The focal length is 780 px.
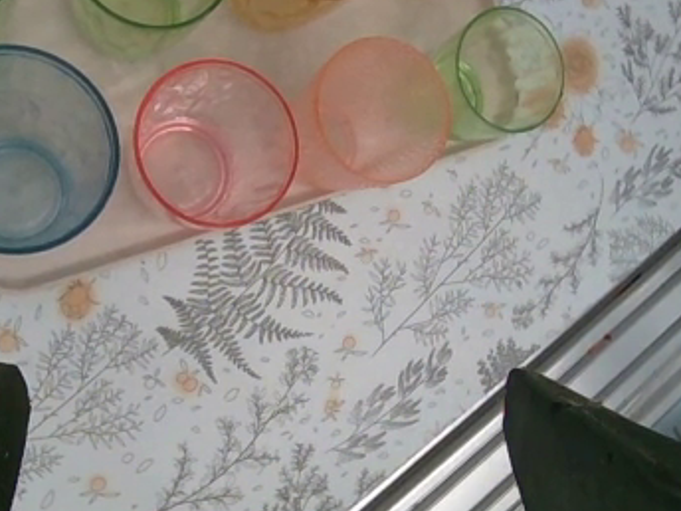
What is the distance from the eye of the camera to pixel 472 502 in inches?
20.96

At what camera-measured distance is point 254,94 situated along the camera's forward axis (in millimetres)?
406

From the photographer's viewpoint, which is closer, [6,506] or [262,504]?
[6,506]

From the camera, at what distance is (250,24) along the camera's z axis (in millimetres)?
474

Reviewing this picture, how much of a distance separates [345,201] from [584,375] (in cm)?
22.1

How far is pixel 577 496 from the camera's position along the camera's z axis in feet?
0.38

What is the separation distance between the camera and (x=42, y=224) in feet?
1.39

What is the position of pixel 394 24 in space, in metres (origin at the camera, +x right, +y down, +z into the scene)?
(0.035, -0.152, 0.524)

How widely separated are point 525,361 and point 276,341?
184mm

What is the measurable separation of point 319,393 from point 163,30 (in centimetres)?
24.1

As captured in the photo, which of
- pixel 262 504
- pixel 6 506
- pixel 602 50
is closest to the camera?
pixel 6 506

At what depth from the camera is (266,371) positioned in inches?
18.86

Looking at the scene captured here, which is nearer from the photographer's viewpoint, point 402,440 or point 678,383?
point 402,440

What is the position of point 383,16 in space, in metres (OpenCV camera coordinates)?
(0.027, -0.157, 0.521)

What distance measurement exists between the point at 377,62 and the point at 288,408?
0.21m

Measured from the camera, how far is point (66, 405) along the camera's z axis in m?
0.43

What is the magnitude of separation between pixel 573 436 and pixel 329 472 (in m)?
0.39

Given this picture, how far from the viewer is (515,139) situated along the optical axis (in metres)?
0.56

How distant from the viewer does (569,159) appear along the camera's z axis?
57.8cm

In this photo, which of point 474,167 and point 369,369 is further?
point 474,167

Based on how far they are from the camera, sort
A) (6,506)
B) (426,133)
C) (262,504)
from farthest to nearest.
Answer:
(262,504) → (426,133) → (6,506)

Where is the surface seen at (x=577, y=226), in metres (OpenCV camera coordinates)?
(0.168, -0.020, 0.578)

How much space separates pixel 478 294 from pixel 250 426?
182 millimetres
